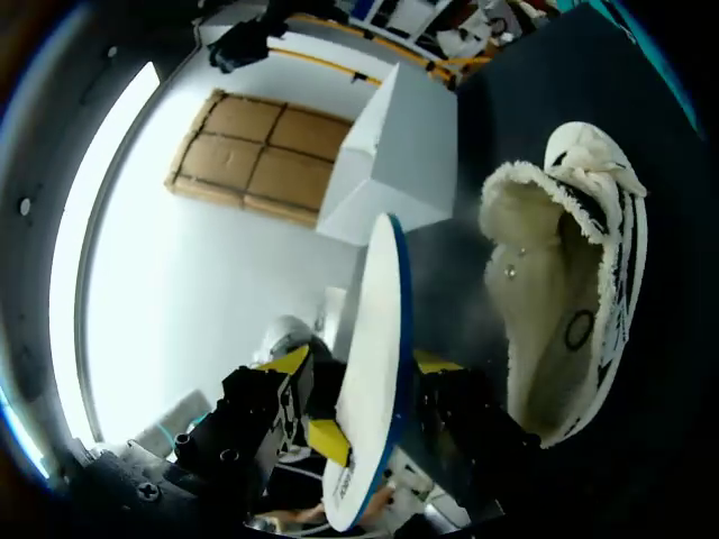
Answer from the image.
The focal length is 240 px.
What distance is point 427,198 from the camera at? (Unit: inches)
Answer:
12.6 inches
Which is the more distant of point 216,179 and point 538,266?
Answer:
point 216,179
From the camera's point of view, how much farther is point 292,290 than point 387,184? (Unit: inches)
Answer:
45.4 inches
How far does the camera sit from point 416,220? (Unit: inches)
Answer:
15.3 inches
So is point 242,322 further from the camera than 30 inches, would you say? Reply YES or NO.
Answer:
YES
